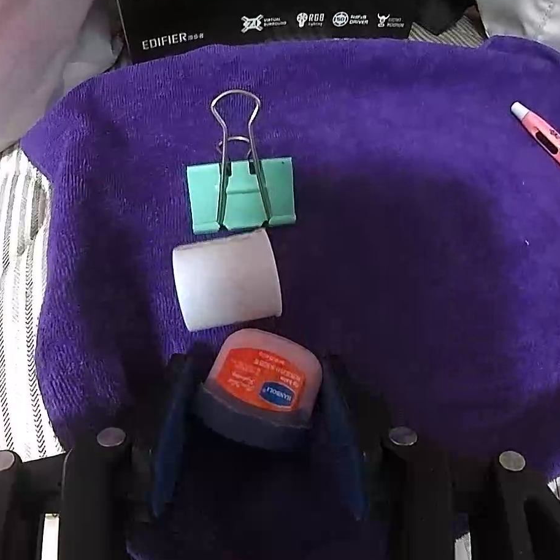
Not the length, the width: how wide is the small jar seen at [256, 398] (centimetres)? 3
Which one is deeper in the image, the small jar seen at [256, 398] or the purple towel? purple towel
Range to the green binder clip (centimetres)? 14
